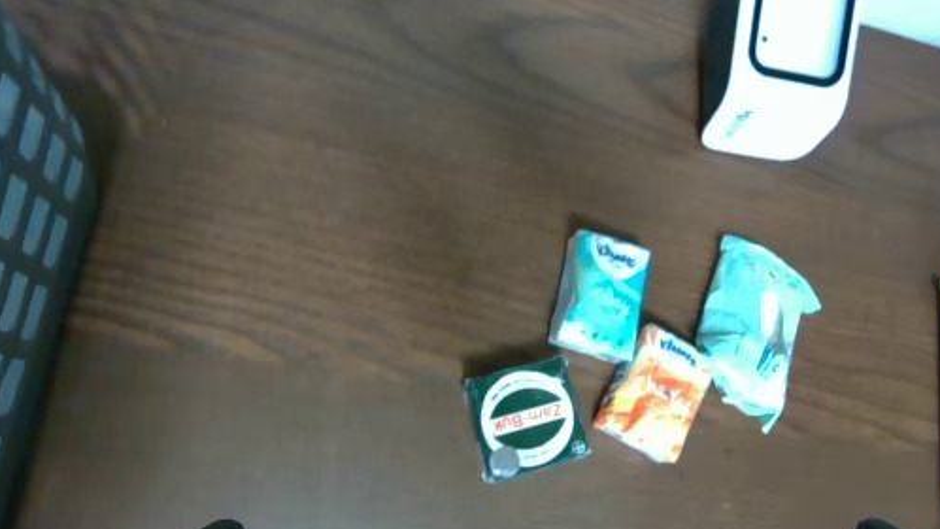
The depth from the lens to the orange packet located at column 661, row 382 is 0.378 metres.
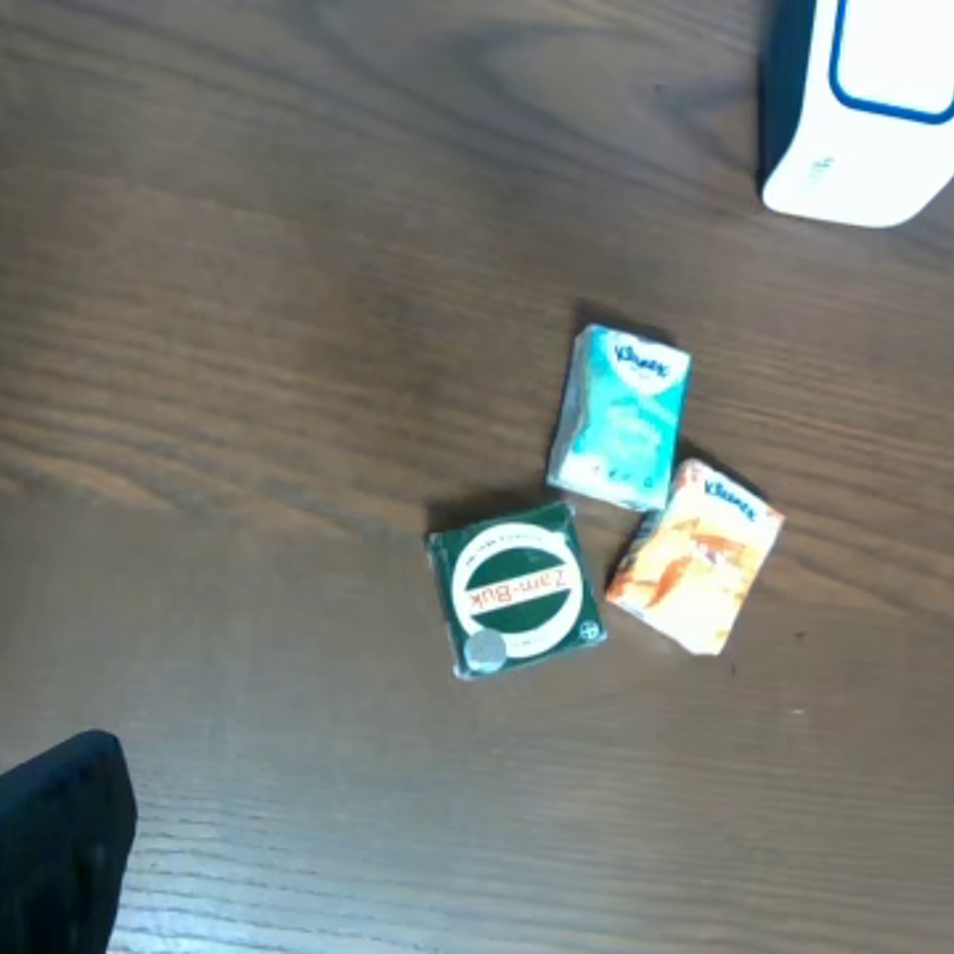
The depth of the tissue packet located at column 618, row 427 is 0.375 metres.
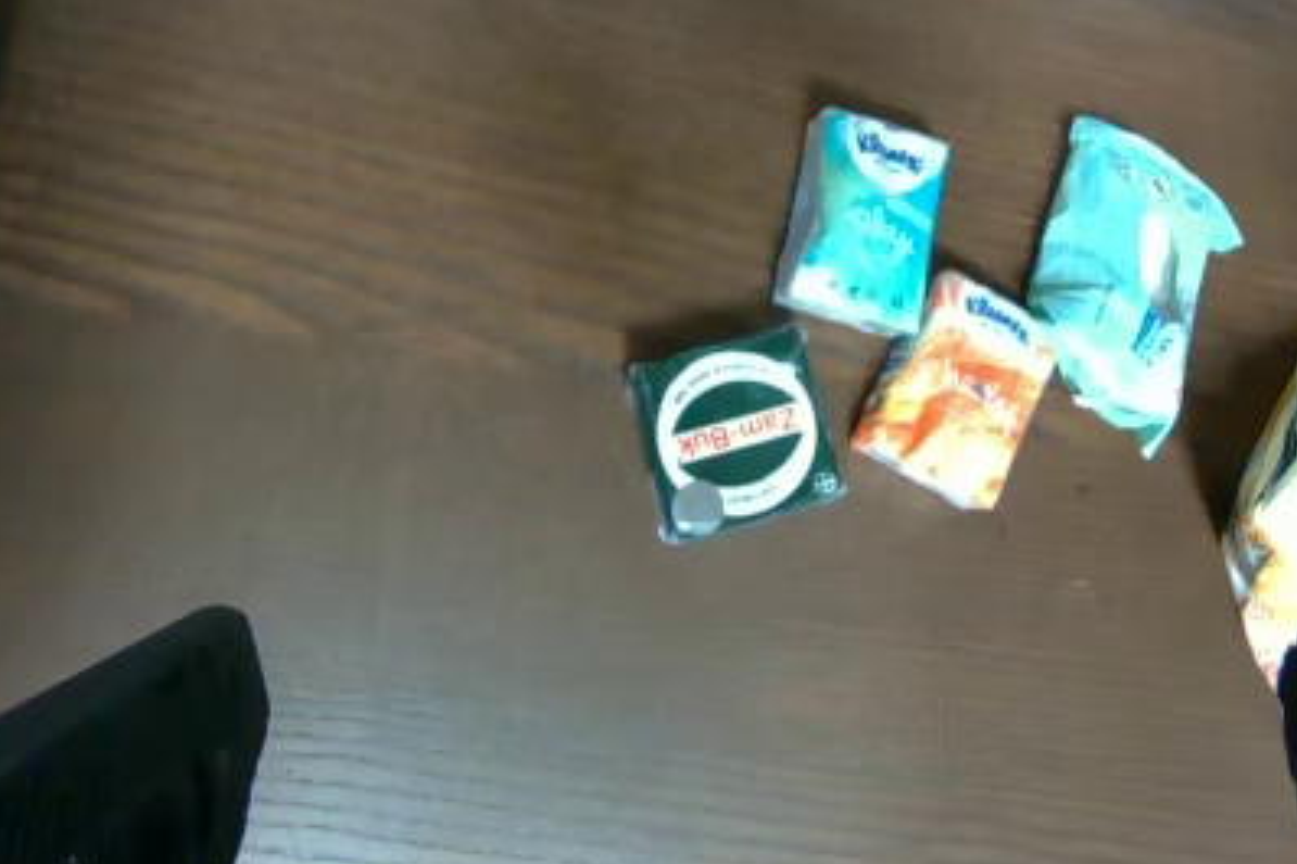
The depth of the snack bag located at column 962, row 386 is 0.378 metres.
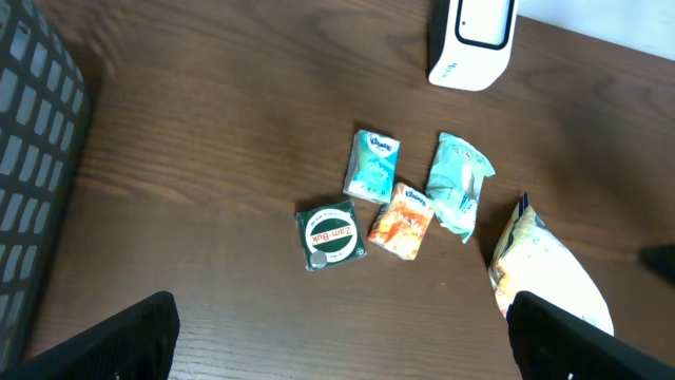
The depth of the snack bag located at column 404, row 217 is 0.376 metres.
